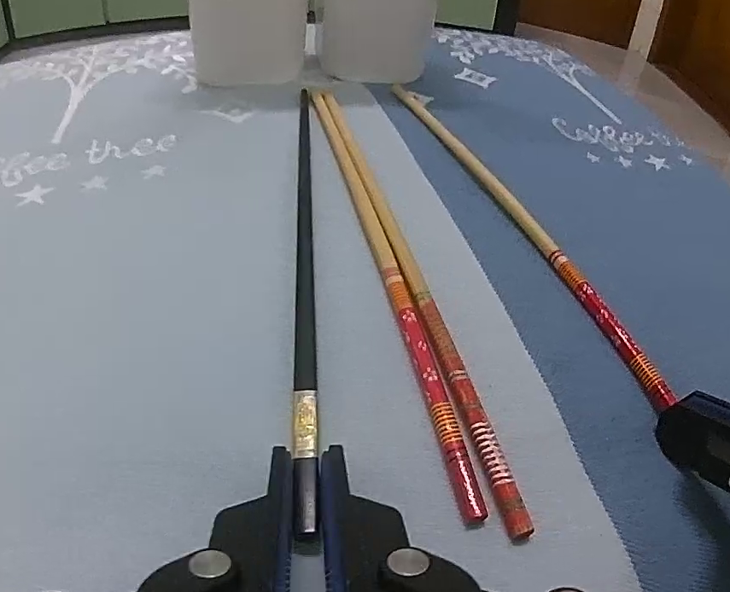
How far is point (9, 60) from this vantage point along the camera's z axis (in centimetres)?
160.2

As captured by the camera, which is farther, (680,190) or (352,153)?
(680,190)

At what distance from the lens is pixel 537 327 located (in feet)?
0.573

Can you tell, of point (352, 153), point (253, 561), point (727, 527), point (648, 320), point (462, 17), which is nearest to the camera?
point (253, 561)

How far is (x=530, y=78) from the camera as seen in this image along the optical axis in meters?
0.342

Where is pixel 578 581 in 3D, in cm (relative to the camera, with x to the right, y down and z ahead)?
(5.8, 7.3, 11.4)

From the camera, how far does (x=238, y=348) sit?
153 millimetres

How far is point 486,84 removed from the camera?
1.048ft

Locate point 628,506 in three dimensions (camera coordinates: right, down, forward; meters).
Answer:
(0.079, 0.059, 0.130)

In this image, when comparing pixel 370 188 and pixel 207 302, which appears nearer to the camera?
pixel 207 302

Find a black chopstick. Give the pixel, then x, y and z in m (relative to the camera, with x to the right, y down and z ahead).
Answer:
(303, 258), at (-0.021, -0.013, 0.177)

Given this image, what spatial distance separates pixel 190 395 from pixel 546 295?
128 millimetres

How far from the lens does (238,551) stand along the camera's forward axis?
7.7 cm

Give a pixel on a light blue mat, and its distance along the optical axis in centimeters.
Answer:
[7,344], 14.2 centimeters

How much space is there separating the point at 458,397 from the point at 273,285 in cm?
7.1

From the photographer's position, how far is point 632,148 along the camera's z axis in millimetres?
291

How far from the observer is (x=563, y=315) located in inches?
7.10

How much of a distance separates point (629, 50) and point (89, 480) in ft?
10.479
